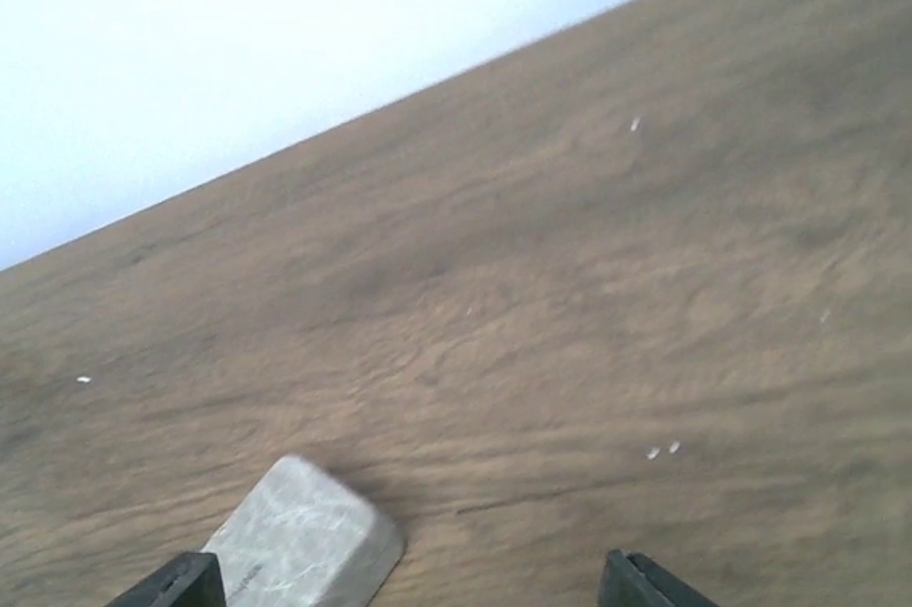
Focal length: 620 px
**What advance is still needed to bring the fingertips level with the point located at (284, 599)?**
10.3cm

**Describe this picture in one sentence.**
A grey block-like object with rounded edges and pale streaks sits on a brown wood-grain surface between two dark gripper tips, with a plain white area at the upper left.

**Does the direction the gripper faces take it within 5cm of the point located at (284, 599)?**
no

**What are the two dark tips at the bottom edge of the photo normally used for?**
They are normally used for gripping and picking up objects.

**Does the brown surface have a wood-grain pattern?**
Yes, the brown surface has a wood-grain pattern.

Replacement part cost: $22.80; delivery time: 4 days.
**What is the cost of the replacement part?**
The replacement part costs $22.80.

